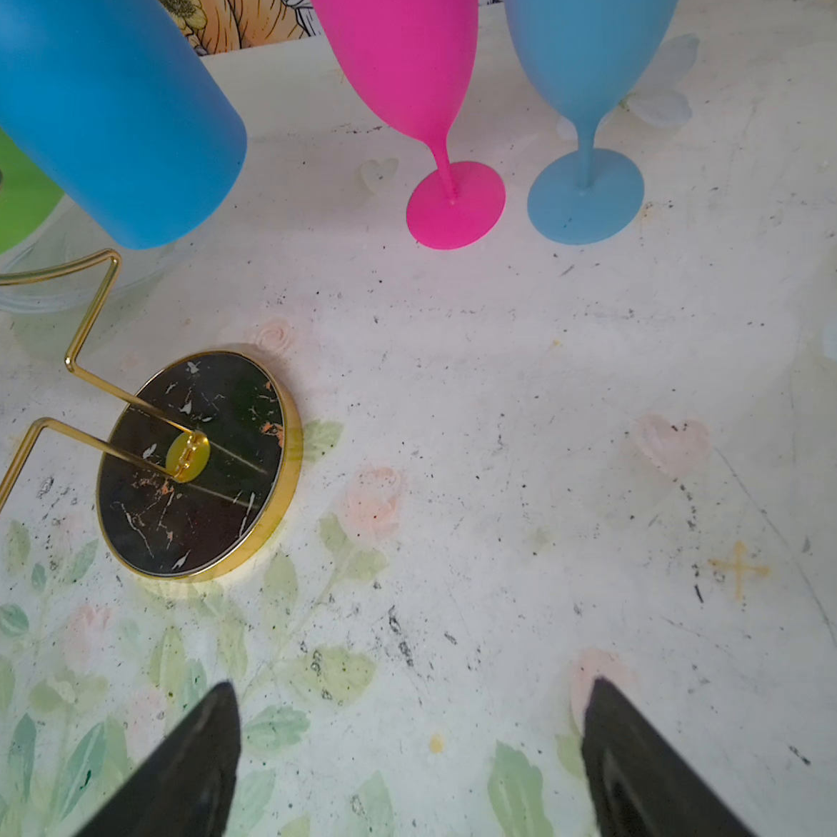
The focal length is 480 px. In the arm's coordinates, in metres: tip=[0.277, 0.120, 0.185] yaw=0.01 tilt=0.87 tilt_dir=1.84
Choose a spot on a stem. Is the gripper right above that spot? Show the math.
Stem: at (435, 148)
Spot straight below the gripper: (508, 658)
Offset right in the image ≈ -0.015 m
Offset up in the image ≈ 0.281 m
Image right, in the arm's axes = (cos(yaw), sin(yaw)) = (cos(0.01), sin(0.01)) = (1.000, 0.010)
Image up, in the arm's axes = (-sin(yaw), cos(yaw)) = (-0.010, 1.000)
Move = offset right × image right + offset up × image up = -0.015 × (1.000, 0.010) + 0.281 × (-0.010, 1.000) = (-0.018, 0.281) m
Target = tip + move = (0.277, 0.120) + (-0.018, 0.281) = (0.259, 0.401) m
Length of the move = √((-0.018)² + 0.281²) = 0.282 m
Lined up (within 0.02 m)? 0.282 ≥ 0.02, so no
